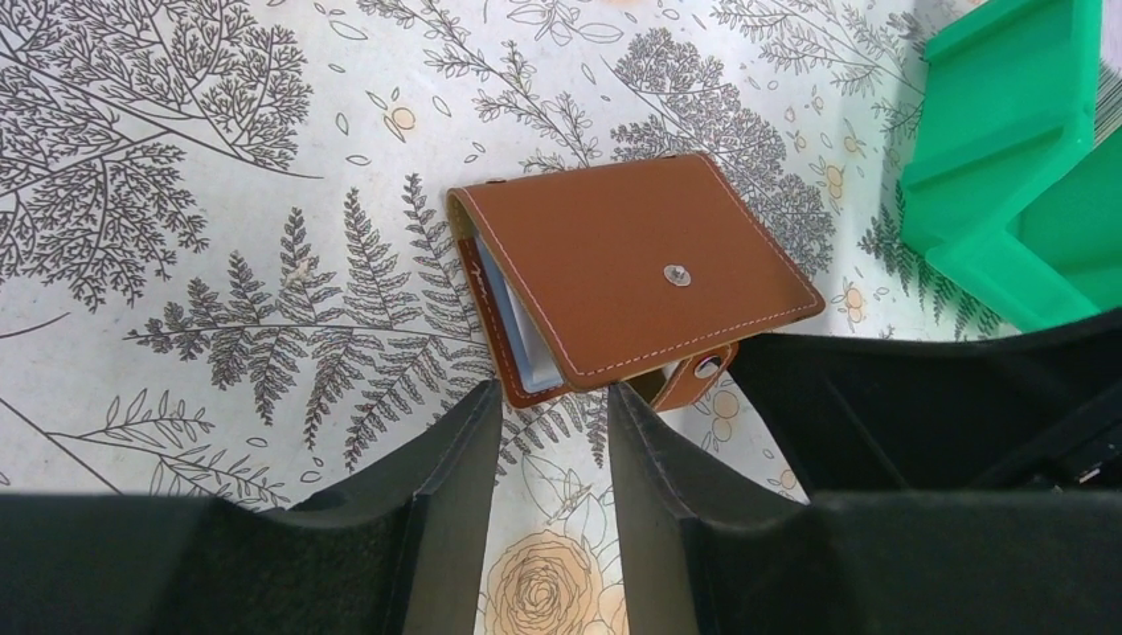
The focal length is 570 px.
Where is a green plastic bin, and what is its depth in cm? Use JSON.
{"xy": [1011, 188], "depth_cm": 23.4}
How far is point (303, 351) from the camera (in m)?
0.160
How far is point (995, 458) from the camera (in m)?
0.131
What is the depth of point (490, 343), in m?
0.178
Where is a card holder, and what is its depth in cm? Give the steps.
Pixel: (621, 254)
Edges: (479, 309), (795, 265)
Size in pixels = √((795 − 479)² + (309 − 265)²) = 319 px
Physical size ≈ 10.0 cm
Distance from the camera = focal length × physical size / size in pixels = 570 × 10.0 / 319 = 17.9 cm
